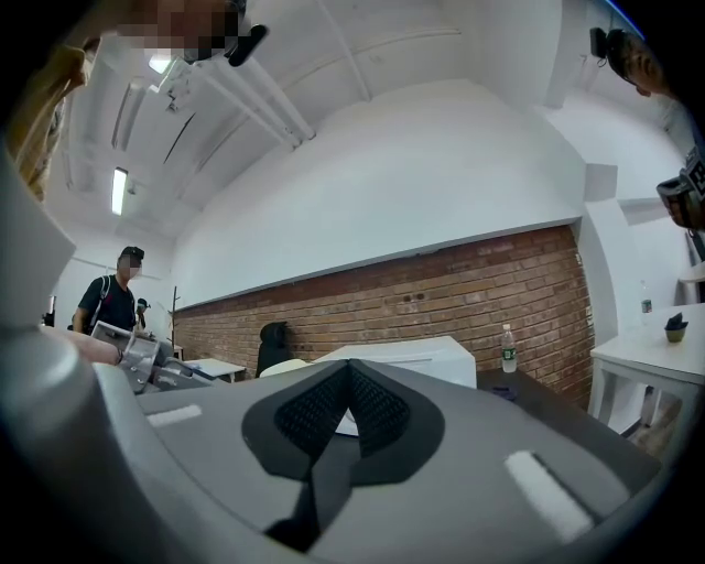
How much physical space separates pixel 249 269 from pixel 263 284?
27.2 centimetres

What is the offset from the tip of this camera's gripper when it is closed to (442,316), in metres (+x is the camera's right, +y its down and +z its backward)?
(0.470, 0.138, -0.684)

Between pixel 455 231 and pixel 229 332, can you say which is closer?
pixel 455 231

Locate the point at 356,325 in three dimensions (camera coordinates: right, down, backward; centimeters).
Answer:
(2.1, 27.2, -96.8)

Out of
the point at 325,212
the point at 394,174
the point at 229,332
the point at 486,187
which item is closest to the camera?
the point at 486,187

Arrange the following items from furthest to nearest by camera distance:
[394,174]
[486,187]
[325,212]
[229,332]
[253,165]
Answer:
[253,165] > [229,332] > [325,212] > [394,174] > [486,187]

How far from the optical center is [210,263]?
1667 millimetres

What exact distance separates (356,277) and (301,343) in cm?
60.8

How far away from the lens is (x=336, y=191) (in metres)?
1.046

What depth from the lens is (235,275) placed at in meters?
1.369

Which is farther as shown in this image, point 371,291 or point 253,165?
point 253,165

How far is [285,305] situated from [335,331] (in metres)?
0.468

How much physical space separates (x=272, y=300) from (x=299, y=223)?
2.156 ft

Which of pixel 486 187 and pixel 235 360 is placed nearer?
pixel 486 187

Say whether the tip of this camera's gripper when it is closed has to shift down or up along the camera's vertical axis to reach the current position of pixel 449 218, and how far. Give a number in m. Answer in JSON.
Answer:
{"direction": "up", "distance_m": 0.359}

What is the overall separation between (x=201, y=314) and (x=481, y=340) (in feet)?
10.187

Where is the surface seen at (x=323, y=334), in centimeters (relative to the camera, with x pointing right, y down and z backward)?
(-19.3, 35.6, -104.7)

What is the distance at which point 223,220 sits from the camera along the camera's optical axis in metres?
1.729

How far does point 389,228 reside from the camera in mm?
851

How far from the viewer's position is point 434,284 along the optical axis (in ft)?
2.736

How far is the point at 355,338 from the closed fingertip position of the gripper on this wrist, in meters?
0.900

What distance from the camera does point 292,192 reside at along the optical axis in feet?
4.053

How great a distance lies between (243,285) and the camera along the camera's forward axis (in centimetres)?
128.3

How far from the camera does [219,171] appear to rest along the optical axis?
66.63 inches

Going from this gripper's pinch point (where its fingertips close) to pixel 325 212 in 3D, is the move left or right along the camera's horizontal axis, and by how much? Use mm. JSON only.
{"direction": "left", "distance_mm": 174}

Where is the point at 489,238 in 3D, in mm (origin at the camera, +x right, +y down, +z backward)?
(749, -227, -747)

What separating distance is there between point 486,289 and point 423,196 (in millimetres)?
590
